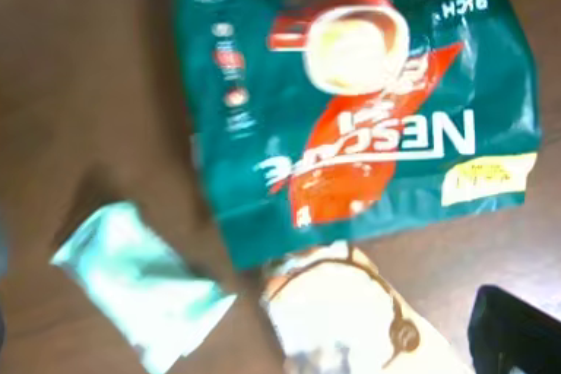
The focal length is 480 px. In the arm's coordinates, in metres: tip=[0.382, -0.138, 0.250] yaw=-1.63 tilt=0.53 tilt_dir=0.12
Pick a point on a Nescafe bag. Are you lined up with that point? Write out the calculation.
Nescafe bag: pixel (358, 127)
Spot straight below the gripper: (271, 217)
Gap right in the image ~ 0.051 m
Gap up in the image ~ 0.055 m
Image right, in the arm's axes = (cos(yaw), sin(yaw)) = (cos(-1.63), sin(-1.63)) = (-0.059, -0.998)
Image up, in the arm's axes = (-sin(yaw), cos(yaw)) = (0.998, -0.059)
Move = gap right * image right + gap up * image up = 0.051 * (-0.059, -0.998) + 0.055 * (0.998, -0.059) = (0.052, -0.054) m
Target = tip + move = (0.382, -0.138) + (0.052, -0.054) = (0.434, -0.192) m
Distance to move = sqrt(0.052**2 + (-0.054)**2) = 0.075 m
Lined up (within 0.02 m)? 0.075 >= 0.02, so no
